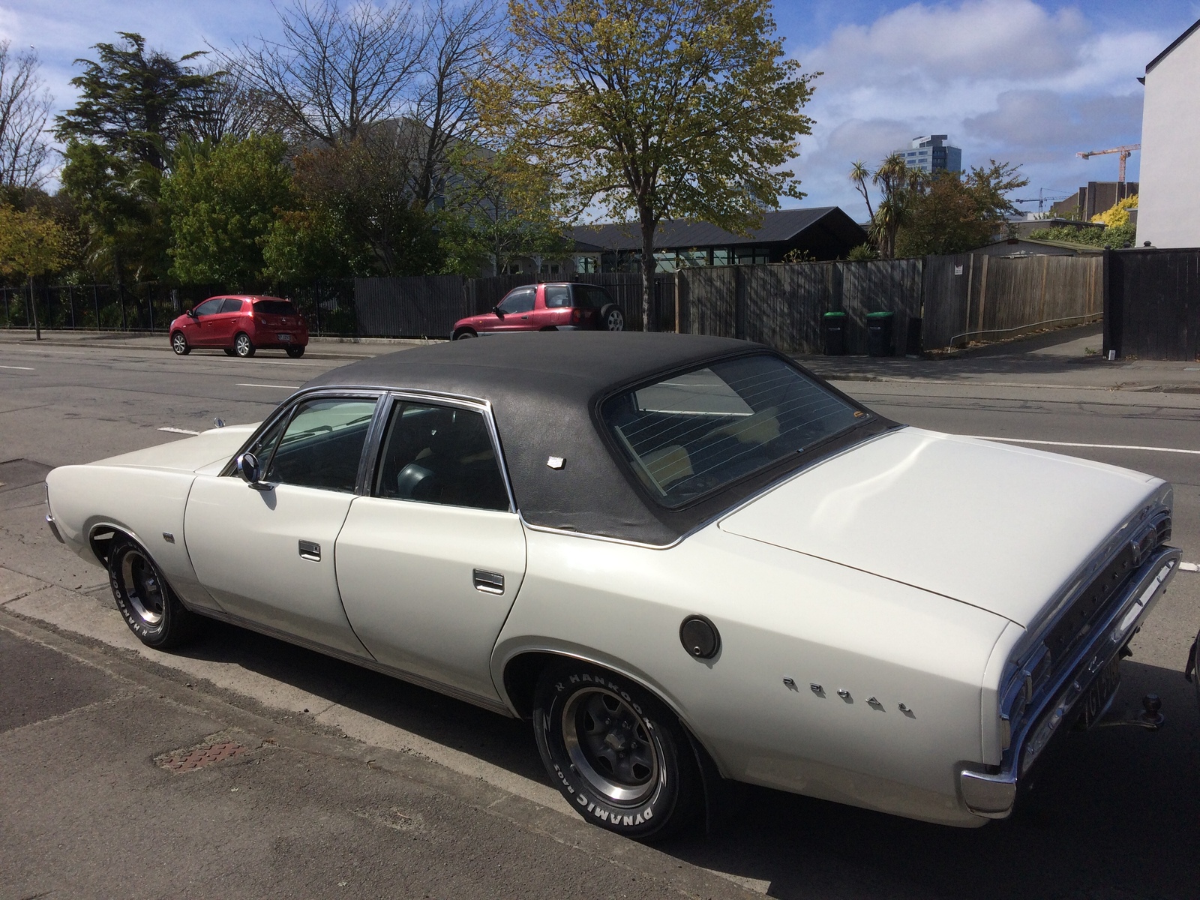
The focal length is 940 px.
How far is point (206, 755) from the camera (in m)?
3.79
